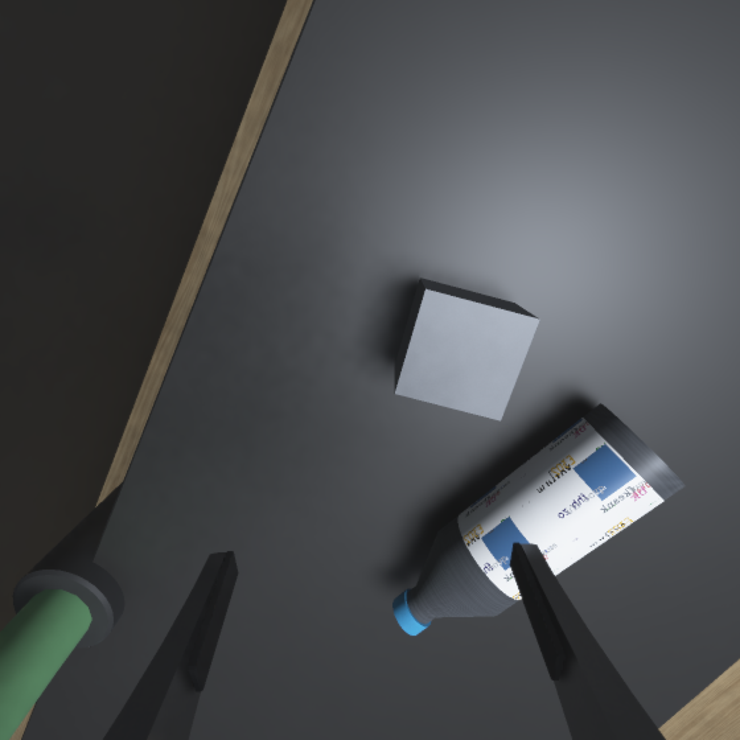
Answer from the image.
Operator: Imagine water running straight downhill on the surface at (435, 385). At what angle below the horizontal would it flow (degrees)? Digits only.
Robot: 0
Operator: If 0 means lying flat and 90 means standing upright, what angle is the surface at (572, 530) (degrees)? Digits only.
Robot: 9
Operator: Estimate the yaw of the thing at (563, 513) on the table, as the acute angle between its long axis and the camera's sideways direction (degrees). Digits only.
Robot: 46
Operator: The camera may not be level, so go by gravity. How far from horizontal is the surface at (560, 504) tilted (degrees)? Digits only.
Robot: 37
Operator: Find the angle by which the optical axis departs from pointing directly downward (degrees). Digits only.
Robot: 19
